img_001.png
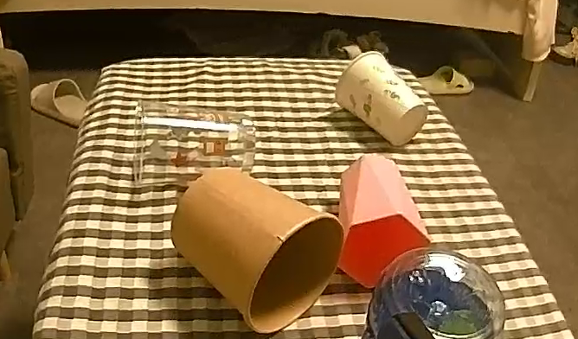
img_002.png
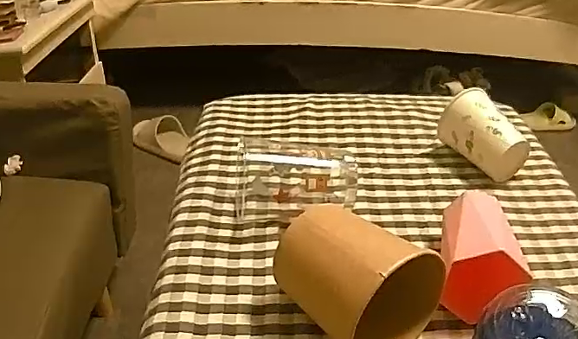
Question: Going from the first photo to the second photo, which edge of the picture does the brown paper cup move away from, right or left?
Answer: left

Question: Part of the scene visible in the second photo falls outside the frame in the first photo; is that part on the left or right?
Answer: left

